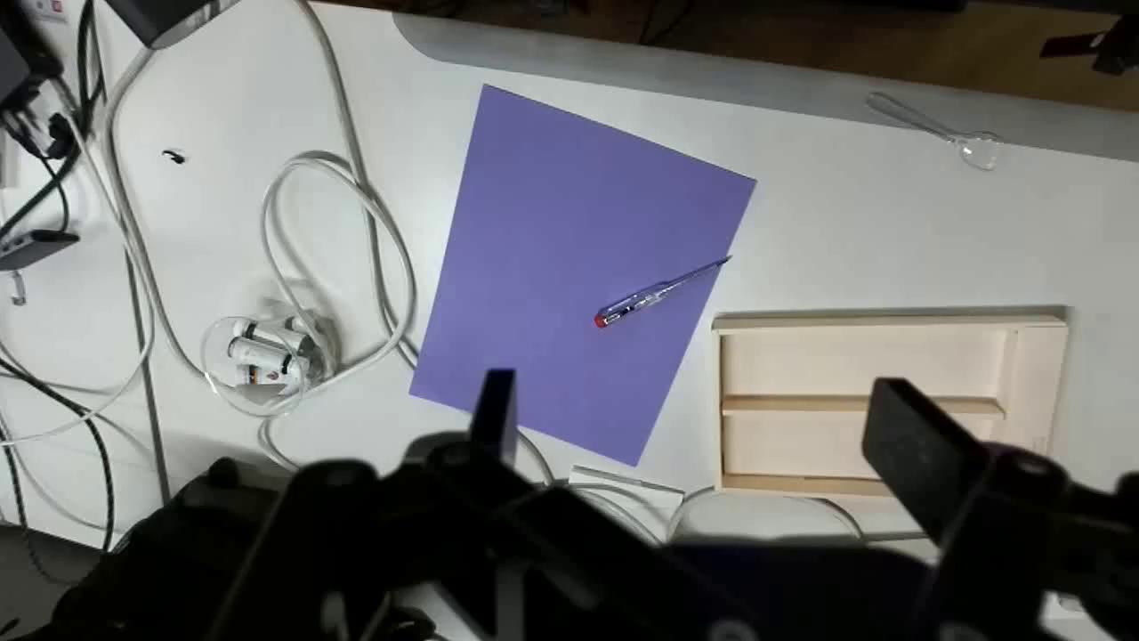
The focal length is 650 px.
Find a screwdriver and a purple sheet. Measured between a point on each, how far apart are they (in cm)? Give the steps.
Screwdriver: at (658, 290), depth ≈ 62.4 cm
Purple sheet: at (535, 241), depth ≈ 63.3 cm
Difference in the image plane ≈ 12.7 cm
Depth difference = 63.3 - 62.4 = 0.9 cm
Straight-line distance = √(difference in the image plane² + depth difference²) = √(12.7² + 0.9²) = 12.7 cm
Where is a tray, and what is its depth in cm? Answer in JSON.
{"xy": [854, 355], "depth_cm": 60.6}
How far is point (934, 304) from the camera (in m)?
0.577
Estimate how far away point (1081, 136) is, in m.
0.510
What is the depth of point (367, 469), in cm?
11.1
